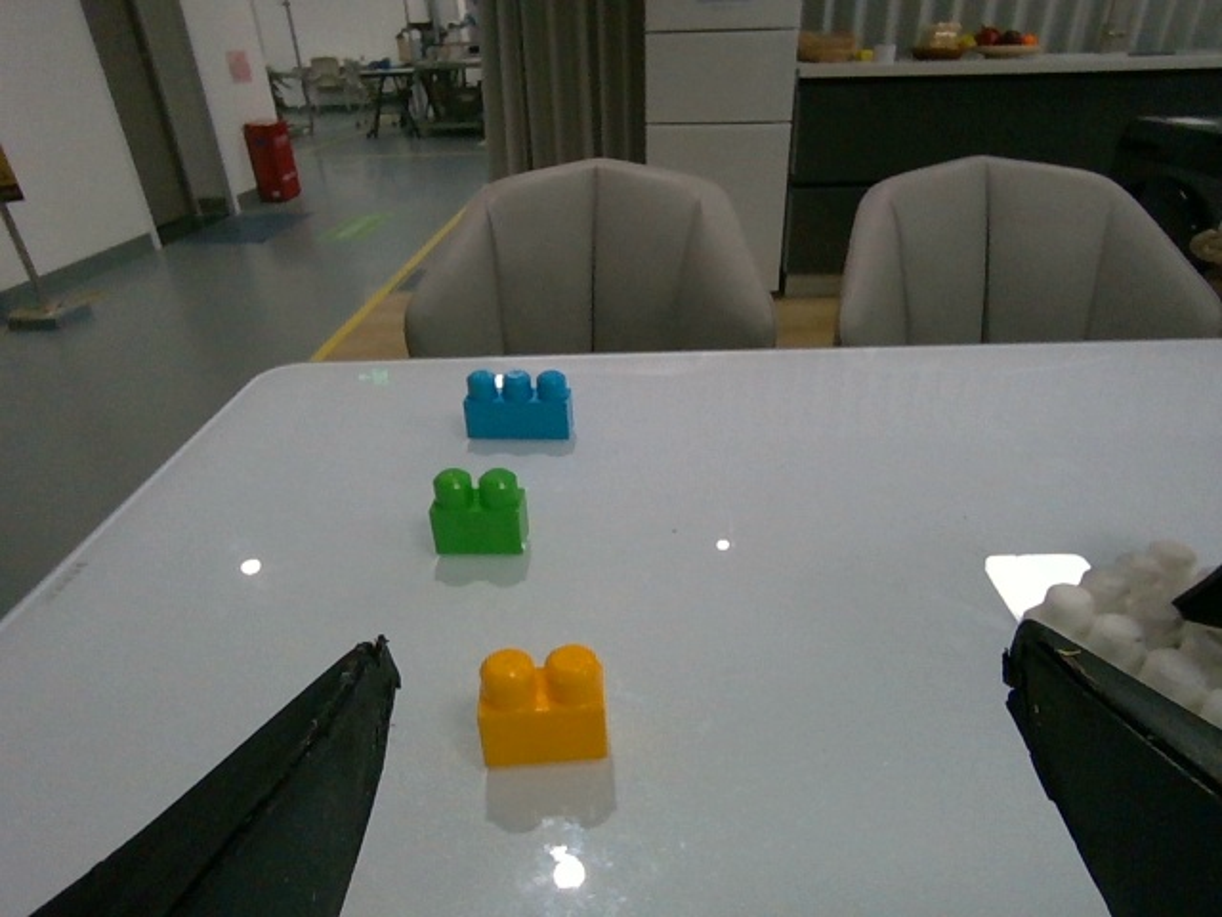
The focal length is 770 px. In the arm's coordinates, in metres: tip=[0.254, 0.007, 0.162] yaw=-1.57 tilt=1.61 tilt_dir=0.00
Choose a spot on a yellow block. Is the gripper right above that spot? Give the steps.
Yellow block: pixel (543, 707)
Where the gripper would land: below the picture
Gap right in the picture ~ -0.036 m
Gap up in the picture ~ 0.196 m
Picture right, in the arm's axes = (cos(yaw), sin(yaw)) = (cos(-1.57), sin(-1.57)) = (0.001, -1.000)
Picture up, in the arm's axes = (-sin(yaw), cos(yaw)) = (1.000, 0.001)
Move = gap right * picture right + gap up * picture up = -0.036 * (0.001, -1.000) + 0.196 * (1.000, 0.001) = (0.196, 0.036) m
Goal = tip + move = (0.254, 0.007) + (0.196, 0.036) = (0.450, 0.043) m
Length of the move = sqrt(0.196**2 + 0.036**2) = 0.199 m
Lined up (within 0.02 m)? 0.199 >= 0.02, so no
